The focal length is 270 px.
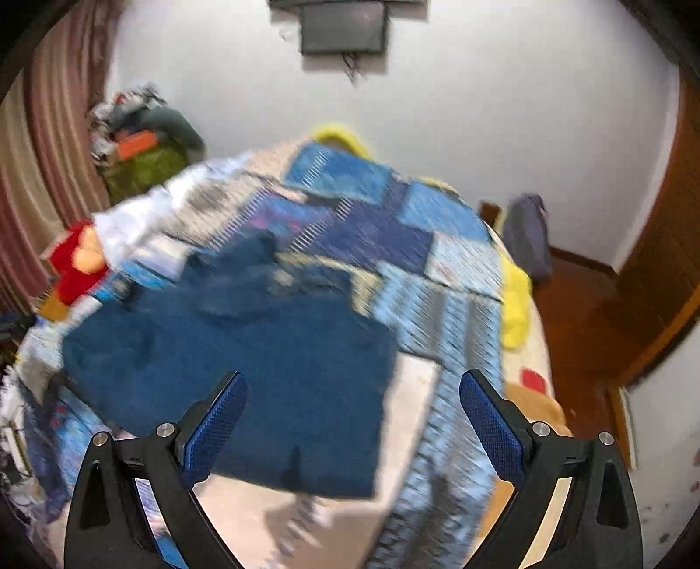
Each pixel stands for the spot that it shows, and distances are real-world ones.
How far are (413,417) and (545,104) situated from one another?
5.127 ft

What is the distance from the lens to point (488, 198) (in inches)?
52.61

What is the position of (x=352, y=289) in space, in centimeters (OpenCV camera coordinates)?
(-0.1, -0.7, 32.3)

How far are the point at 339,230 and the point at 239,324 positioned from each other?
0.784ft

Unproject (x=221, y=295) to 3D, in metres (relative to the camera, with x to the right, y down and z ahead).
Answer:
(-0.180, -0.001, 0.337)

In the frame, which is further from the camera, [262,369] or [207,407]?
[262,369]

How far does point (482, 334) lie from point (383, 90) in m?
1.278

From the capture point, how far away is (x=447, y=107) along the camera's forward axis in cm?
103.3

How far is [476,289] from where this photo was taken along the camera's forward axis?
14.83 inches

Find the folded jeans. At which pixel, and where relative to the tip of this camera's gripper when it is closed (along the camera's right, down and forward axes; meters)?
[245,363], offset (-0.124, 0.041, 0.155)

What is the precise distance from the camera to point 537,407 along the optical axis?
0.829ft

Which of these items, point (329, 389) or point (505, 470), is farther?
point (329, 389)

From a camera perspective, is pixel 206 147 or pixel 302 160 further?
pixel 206 147

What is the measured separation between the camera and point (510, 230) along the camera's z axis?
123.1 centimetres

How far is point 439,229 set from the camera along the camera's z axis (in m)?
0.497

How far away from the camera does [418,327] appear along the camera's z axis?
0.316 meters

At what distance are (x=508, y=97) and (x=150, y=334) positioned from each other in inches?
63.34

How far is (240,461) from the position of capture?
20.6cm
